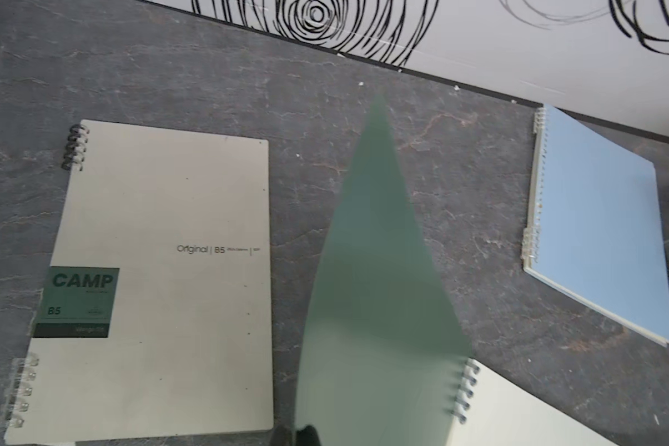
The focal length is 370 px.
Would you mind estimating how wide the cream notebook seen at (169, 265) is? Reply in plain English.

Side to side, the width of the cream notebook seen at (169, 265) is about 18 cm.

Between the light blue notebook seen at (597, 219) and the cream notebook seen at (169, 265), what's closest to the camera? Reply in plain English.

Measured from the camera, the closer of the light blue notebook seen at (597, 219) and the cream notebook seen at (169, 265) is the cream notebook.

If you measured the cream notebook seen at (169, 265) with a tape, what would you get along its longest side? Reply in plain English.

A ruler laid along the cream notebook seen at (169, 265) would read about 26 cm.

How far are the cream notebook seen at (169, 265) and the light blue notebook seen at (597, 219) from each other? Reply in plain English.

Straight-line distance, the cream notebook seen at (169, 265) to the light blue notebook seen at (597, 219): 51 cm.

